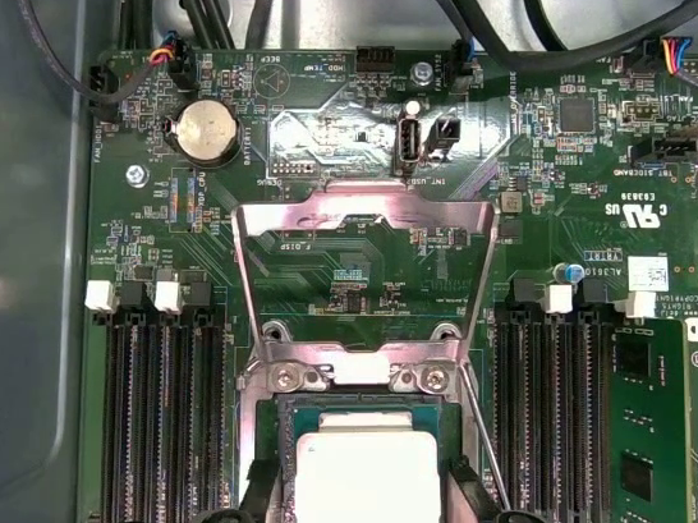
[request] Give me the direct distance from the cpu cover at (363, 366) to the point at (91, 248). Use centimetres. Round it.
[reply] Roughly 10 cm.
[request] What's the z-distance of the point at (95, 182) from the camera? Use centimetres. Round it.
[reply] Roughly 17 cm.
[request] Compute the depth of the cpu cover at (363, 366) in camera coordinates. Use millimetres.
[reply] Roughly 157 mm.
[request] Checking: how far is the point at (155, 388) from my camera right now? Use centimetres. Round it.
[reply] Roughly 16 cm.
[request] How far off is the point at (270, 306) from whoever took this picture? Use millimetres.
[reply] Roughly 164 mm.
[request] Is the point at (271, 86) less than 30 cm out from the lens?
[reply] Yes.
